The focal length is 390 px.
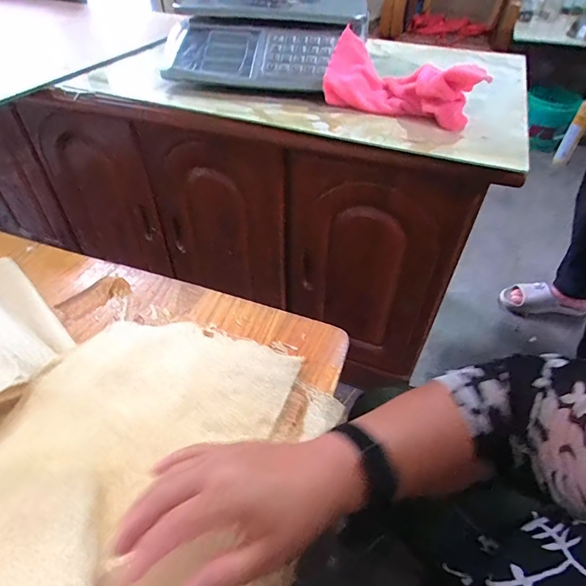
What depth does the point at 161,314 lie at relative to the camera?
1.837 ft

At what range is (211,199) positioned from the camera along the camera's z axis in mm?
863

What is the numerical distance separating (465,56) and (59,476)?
5.298 ft

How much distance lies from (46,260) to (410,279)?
27.15 inches

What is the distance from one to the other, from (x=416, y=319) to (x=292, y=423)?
0.55 m

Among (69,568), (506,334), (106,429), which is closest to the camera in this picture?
(69,568)

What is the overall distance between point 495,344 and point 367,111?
3.335 feet

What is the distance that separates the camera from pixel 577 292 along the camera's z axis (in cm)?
152.2

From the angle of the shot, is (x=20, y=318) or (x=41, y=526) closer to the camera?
(x=41, y=526)

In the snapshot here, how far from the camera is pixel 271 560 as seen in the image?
0.847 feet

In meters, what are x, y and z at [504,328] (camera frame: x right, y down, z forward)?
(0.756, 0.129, 1.401)

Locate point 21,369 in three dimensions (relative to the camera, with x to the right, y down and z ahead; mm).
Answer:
(-312, 88, 450)

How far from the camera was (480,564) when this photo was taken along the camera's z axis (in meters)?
0.44

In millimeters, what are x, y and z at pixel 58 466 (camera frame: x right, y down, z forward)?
(-212, 157, 353)

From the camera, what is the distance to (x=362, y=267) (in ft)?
2.76

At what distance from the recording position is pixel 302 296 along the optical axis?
93.0cm

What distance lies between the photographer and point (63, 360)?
48.5 centimetres

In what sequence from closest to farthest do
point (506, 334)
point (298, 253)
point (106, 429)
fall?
point (106, 429) → point (298, 253) → point (506, 334)

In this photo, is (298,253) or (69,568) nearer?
(69,568)

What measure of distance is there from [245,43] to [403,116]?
1.004ft

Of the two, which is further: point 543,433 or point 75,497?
point 75,497

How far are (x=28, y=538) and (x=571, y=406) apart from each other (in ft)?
1.40

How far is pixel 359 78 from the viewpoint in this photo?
2.095 ft
